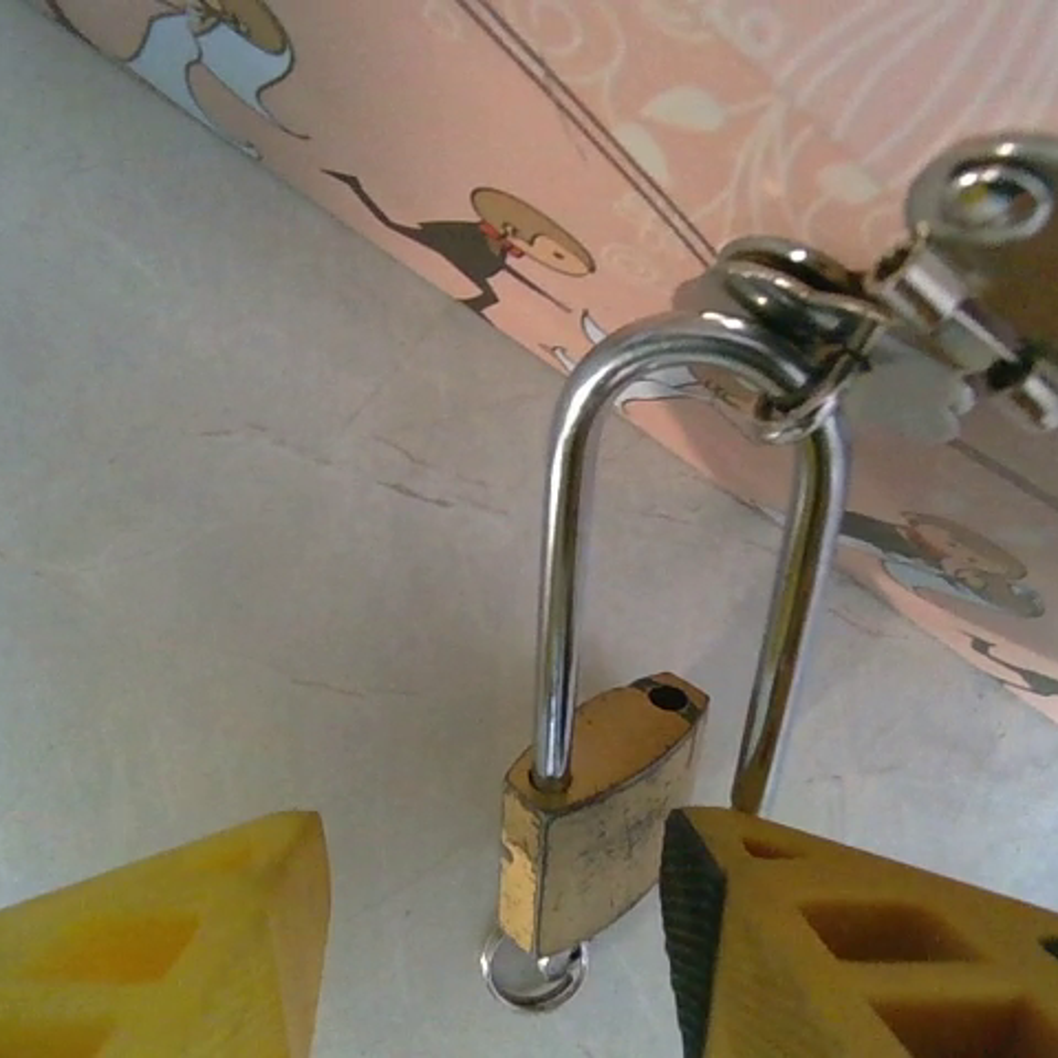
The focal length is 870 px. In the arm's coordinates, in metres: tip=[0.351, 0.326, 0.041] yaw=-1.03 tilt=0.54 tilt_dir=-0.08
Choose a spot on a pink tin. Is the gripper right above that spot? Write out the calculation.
Pink tin: pixel (737, 133)
Going straight down, the gripper lands at: (435, 789)
Offset right in the image ≈ 0.001 m
Offset up in the image ≈ 0.059 m
Image right, in the arm's axes = (cos(yaw), sin(yaw)) = (cos(-1.03), sin(-1.03)) = (0.515, -0.857)
Image up, in the arm's axes = (-sin(yaw), cos(yaw)) = (0.857, 0.515)
Move = offset right × image right + offset up × image up = 0.001 × (0.515, -0.857) + 0.059 × (0.857, 0.515) = (0.051, 0.030) m
Goal = tip + move = (0.351, 0.326) + (0.051, 0.030) = (0.402, 0.356) m
Length of the move = √(0.051² + 0.030²) = 0.059 m
Lined up (within 0.02 m)? 0.059 ≥ 0.02, so no
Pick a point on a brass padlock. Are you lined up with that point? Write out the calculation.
Brass padlock: pixel (600, 805)
Going straight down, the gripper lands at: (435, 789)
Offset right in the image ≈ 0.013 m
Offset up in the image ≈ 0.004 m
Image right, in the arm's axes = (cos(yaw), sin(yaw)) = (cos(-1.03), sin(-1.03)) = (0.515, -0.857)
Image up, in the arm's axes = (-sin(yaw), cos(yaw)) = (0.857, 0.515)
Move = offset right × image right + offset up × image up = 0.013 × (0.515, -0.857) + 0.004 × (0.857, 0.515) = (0.010, -0.009) m
Goal = tip + move = (0.351, 0.326) + (0.010, -0.009) = (0.361, 0.317) m
Length of the move = √(0.010² + (-0.009)²) = 0.013 m
Lined up (within 0.02 m)? 0.013 < 0.02, so yes
